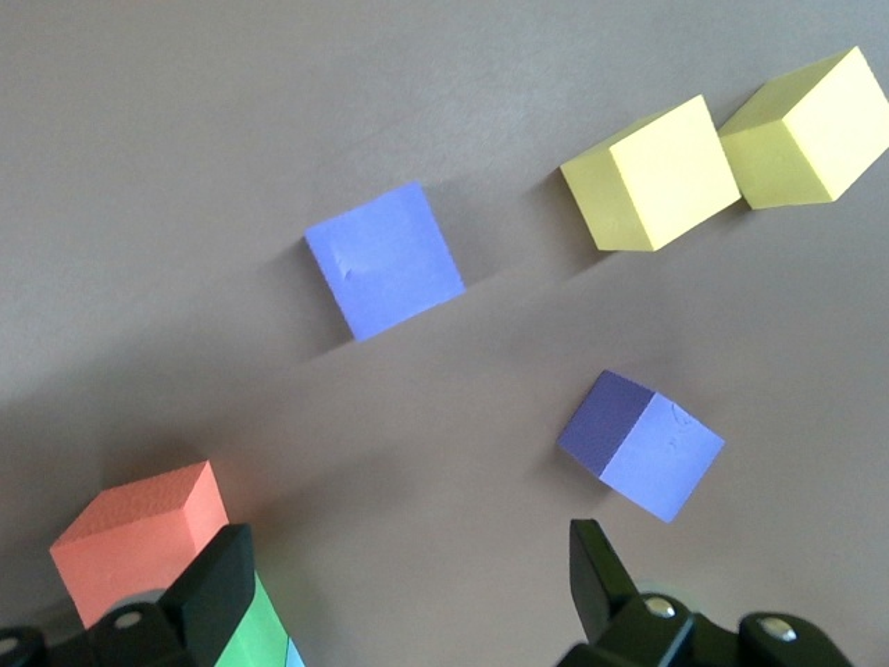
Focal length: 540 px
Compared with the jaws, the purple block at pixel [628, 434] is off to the right.
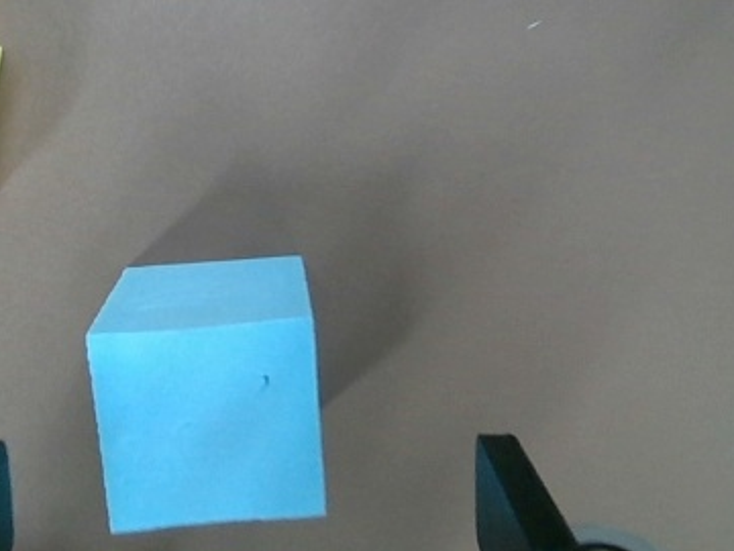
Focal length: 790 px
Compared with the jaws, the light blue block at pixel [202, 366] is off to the left.
